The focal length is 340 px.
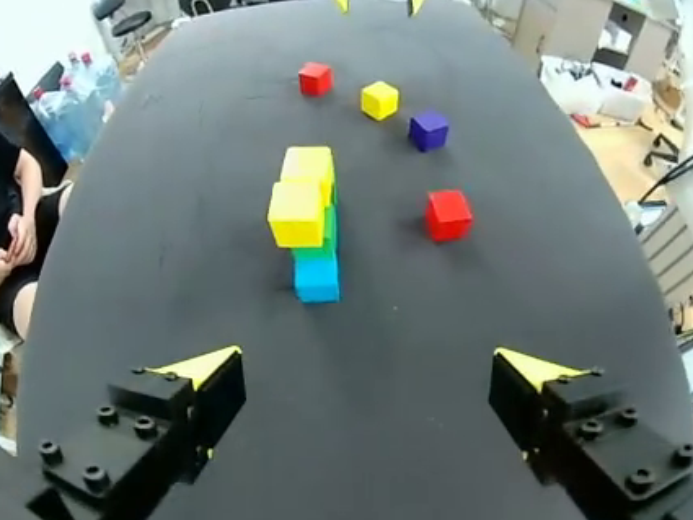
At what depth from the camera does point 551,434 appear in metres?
0.06

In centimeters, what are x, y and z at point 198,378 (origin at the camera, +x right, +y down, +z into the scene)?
(-4.0, 3.3, 8.4)

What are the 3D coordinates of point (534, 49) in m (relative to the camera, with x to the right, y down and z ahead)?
(1.132, -1.258, 1.561)

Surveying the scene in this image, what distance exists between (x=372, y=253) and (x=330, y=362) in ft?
0.32

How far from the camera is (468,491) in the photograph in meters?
0.19

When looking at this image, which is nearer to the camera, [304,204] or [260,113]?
[304,204]

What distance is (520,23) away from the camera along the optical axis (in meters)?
1.58

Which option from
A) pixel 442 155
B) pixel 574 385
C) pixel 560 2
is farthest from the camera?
pixel 560 2

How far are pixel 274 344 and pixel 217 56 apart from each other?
493 mm

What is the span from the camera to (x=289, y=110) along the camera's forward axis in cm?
38.8

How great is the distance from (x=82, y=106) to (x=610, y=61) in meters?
3.18

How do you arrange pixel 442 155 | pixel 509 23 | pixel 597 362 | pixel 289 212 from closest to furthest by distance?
pixel 289 212
pixel 597 362
pixel 442 155
pixel 509 23

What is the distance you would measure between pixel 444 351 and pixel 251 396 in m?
0.15

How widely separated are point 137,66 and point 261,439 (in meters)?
2.79

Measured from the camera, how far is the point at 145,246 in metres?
0.30

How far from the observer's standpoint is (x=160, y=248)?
0.978 ft

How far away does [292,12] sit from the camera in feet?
1.84

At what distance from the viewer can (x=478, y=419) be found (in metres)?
0.22

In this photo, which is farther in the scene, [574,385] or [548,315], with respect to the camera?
[548,315]

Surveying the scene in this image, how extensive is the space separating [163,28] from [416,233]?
3385mm

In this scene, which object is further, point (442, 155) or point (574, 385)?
point (442, 155)

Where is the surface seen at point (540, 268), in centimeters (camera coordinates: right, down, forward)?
(17.4, 1.0, 27.5)

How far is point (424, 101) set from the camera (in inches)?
15.38
